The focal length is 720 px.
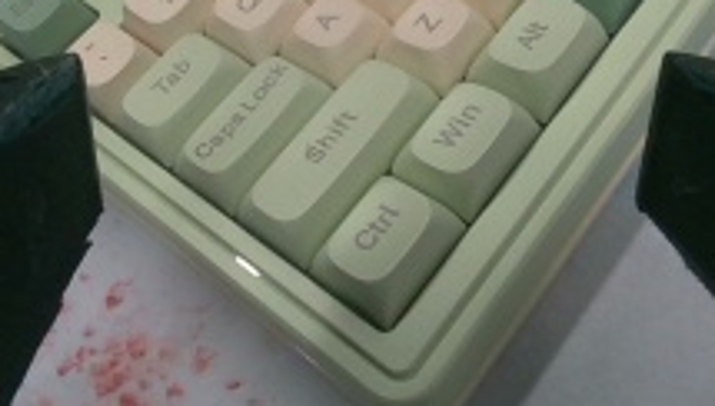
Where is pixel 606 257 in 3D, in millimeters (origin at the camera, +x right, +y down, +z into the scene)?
(47, 10, 139)

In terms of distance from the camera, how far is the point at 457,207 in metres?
0.127

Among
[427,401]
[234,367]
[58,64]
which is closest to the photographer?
[58,64]

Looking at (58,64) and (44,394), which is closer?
(58,64)

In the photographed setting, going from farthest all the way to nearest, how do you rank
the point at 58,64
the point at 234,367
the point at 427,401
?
the point at 234,367 → the point at 427,401 → the point at 58,64

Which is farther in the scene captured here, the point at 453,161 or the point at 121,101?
the point at 121,101

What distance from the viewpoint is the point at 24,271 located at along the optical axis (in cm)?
8.2

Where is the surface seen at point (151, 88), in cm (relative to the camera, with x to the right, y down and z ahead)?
(-4.2, -2.4, 14.6)

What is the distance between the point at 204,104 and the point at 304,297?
0.151 feet

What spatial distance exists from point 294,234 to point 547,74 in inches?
2.08

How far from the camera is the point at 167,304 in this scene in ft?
0.523

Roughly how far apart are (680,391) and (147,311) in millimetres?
106

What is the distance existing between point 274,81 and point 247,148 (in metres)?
0.015

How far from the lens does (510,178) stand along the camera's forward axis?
5.13 inches

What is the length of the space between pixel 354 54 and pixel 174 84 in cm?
3.7

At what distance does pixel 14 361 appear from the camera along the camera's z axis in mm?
80

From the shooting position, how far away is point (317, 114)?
0.136 metres

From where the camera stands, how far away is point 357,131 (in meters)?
0.131

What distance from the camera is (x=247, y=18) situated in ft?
0.490

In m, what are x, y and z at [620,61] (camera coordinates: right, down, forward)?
(0.048, -0.026, 0.133)

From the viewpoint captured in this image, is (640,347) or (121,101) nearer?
(640,347)

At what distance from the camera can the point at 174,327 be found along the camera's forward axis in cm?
15.6
